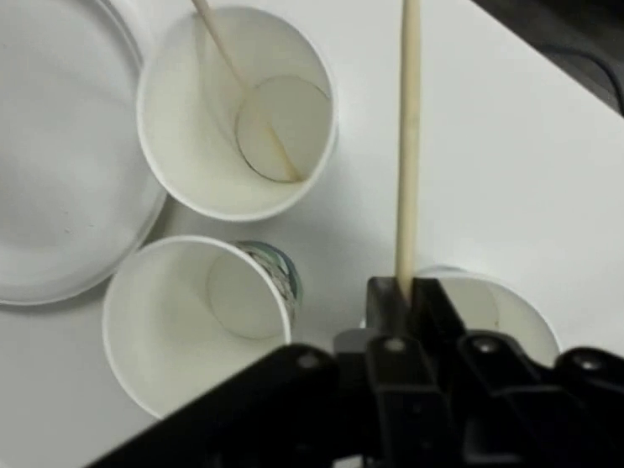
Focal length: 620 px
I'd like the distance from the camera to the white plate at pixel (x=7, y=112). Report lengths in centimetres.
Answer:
39.5 cm.
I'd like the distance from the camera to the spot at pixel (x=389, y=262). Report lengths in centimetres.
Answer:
36.9 cm.
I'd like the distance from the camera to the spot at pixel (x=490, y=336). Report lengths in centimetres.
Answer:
13.1 cm.
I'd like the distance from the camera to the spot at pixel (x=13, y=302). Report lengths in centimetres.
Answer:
39.3 cm.
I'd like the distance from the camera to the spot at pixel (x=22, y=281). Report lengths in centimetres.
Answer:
39.3 cm.
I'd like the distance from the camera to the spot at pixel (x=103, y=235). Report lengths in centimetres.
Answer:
38.8 cm.
